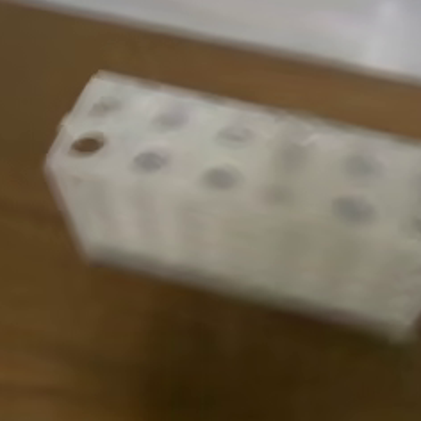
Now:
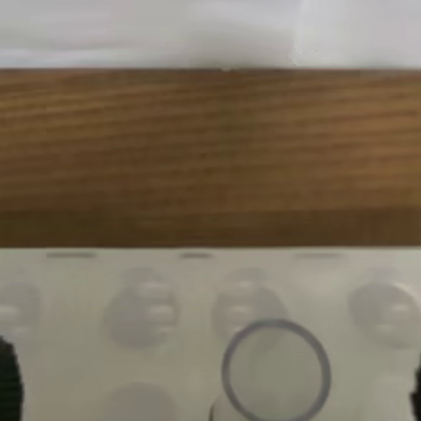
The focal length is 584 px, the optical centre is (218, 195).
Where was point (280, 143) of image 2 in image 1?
[342, 112]
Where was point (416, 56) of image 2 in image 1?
out of view
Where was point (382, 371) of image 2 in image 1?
[350, 190]
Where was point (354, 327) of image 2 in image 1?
[342, 166]
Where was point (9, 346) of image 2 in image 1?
on the gripper
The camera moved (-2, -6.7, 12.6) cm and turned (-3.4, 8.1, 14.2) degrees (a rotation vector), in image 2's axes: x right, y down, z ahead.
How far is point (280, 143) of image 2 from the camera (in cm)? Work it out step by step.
In image 1: (342, 112)
Lens distortion: small
Corrected for the turn = (342, 112) rotated by (3.4, -8.1, -14.2) degrees = (231, 61)
Parallax in y = 61 − 143 = -82 px
Pixels from centre = 61 − 195 = -134 px
Depth = (focal length × move down − pixels from centre × move ahead) ÷ parallax = (584 × (-6.7) − (-134) × 12.6) ÷ (-82) = (-3912.8 − (-1688.4)) ÷ (-82) = -2224.4 ÷ (-82) = 27.1 cm
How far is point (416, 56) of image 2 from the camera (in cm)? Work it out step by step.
In image 1: out of view, so can't triangulate
Estimated depth ≈ 28.6 cm
